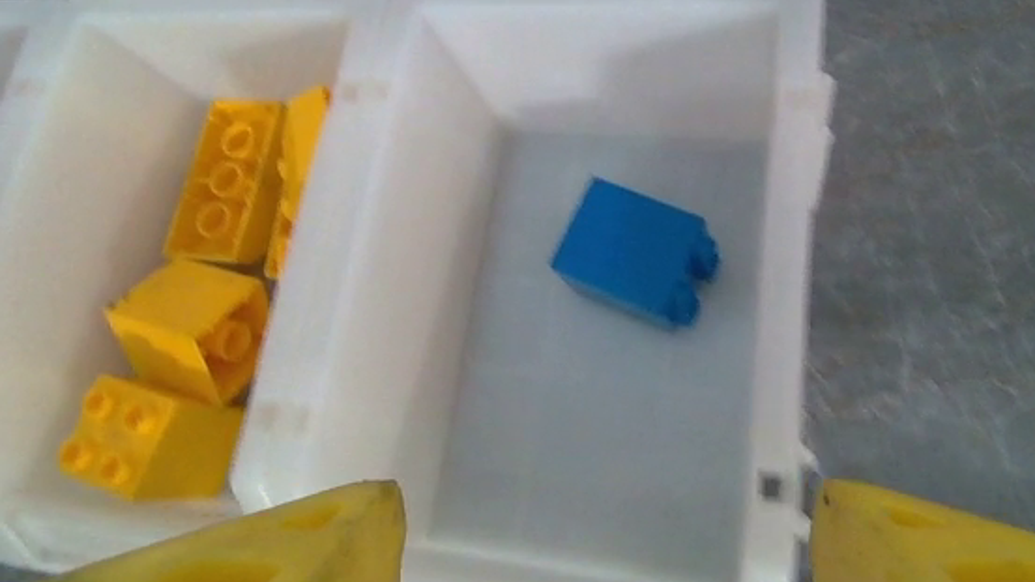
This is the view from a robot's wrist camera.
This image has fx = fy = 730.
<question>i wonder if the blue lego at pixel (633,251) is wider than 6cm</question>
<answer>Nope.</answer>
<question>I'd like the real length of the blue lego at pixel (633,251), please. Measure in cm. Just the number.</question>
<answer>4.8</answer>
